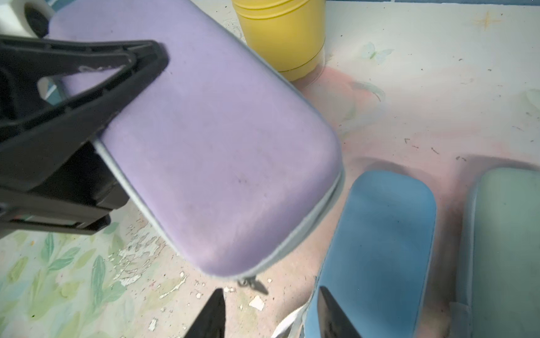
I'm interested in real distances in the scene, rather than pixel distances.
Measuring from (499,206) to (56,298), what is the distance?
1.747 feet

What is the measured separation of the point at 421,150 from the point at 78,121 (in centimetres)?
31.2

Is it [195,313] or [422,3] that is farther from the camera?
[422,3]

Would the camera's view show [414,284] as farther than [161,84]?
Yes

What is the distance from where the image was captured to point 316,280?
21.1 cm

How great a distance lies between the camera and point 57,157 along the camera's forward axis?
79 mm

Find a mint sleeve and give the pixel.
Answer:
(519, 241)

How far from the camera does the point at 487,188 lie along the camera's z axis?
19.1cm

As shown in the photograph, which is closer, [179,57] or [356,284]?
[179,57]

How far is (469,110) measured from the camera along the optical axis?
0.266 metres

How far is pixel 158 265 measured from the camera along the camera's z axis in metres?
0.272

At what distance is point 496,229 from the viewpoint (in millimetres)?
175

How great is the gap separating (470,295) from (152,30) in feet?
0.930

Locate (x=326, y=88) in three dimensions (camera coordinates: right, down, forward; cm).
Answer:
(8.7, -11.6, 33.1)

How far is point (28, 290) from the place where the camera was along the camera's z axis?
11.98 inches

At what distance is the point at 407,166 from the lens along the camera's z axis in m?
0.254

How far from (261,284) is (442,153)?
9.98 inches

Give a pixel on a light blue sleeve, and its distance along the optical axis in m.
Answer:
[381, 241], 0.189 m

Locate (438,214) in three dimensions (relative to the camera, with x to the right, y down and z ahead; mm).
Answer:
(178, 45, 225)
